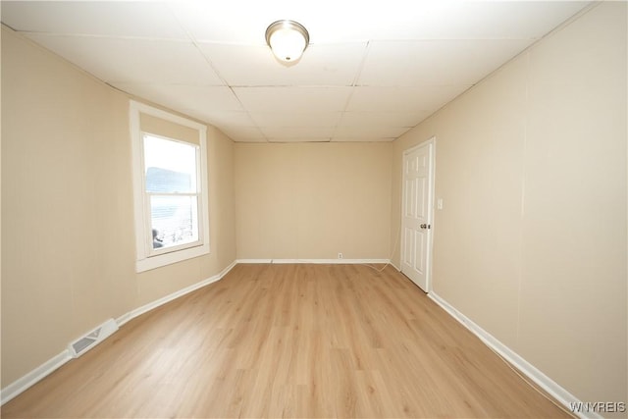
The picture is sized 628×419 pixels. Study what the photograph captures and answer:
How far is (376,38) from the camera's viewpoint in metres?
1.53

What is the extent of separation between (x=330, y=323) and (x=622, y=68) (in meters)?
2.69

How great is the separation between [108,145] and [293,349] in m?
2.64

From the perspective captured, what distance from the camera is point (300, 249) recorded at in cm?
454

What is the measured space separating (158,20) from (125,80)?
1.12 meters

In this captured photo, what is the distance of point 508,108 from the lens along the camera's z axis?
180 cm

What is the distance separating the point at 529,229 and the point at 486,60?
4.50 feet

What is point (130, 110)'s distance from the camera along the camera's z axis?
2.41 metres

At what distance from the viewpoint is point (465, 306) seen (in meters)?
2.30

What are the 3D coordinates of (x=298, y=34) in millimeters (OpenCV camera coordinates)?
(-97, -1109, 1394)

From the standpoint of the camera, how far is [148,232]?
8.53ft

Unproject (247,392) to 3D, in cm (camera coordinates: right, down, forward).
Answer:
(-45, 124, 149)

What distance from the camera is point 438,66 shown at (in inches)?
72.8

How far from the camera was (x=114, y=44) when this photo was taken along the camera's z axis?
161 centimetres

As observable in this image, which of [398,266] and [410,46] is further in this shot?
[398,266]

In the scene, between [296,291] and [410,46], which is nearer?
[410,46]

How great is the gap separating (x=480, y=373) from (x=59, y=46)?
157 inches

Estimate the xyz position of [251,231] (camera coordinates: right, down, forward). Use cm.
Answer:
(-129, 45, 453)

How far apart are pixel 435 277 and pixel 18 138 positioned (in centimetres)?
410

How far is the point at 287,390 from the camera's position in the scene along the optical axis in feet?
4.93

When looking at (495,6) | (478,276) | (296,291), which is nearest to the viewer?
(495,6)

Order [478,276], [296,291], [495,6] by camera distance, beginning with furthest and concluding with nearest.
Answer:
1. [296,291]
2. [478,276]
3. [495,6]

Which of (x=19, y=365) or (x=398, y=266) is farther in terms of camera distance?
(x=398, y=266)
